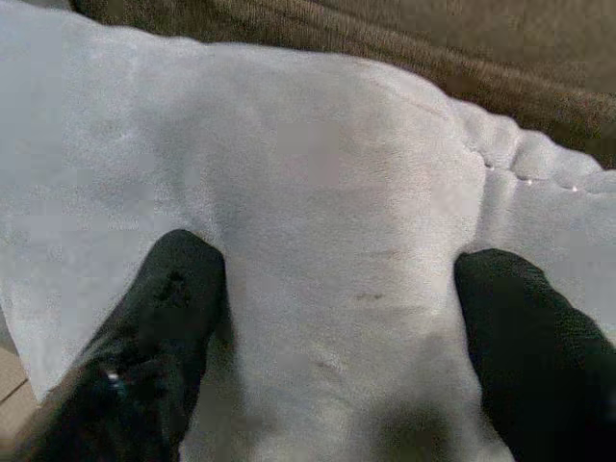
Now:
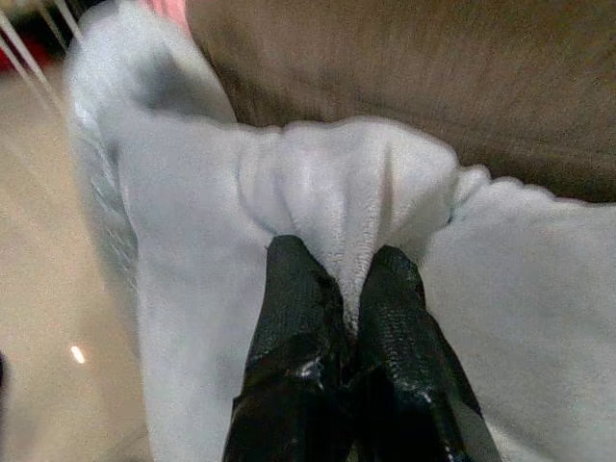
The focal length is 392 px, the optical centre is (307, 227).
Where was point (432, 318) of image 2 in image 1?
on the gripper
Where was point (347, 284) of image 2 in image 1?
moved
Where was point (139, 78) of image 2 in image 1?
out of view
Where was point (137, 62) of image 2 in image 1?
out of view
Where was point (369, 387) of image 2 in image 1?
on the gripper
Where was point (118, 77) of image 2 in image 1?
out of view
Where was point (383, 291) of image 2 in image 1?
on the gripper
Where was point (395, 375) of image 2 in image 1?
on the gripper
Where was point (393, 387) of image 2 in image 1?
on the gripper
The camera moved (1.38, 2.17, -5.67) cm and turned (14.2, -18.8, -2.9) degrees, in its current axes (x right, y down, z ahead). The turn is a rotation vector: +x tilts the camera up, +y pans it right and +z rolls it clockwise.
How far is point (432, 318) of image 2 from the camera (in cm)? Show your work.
Match in image 1: it moves with the camera, so can't triangulate
Depth by eye ≈ 6.6 cm
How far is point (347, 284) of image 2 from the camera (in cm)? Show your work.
Match in image 1: it moved, so can't triangulate
Depth by eye ≈ 7.2 cm
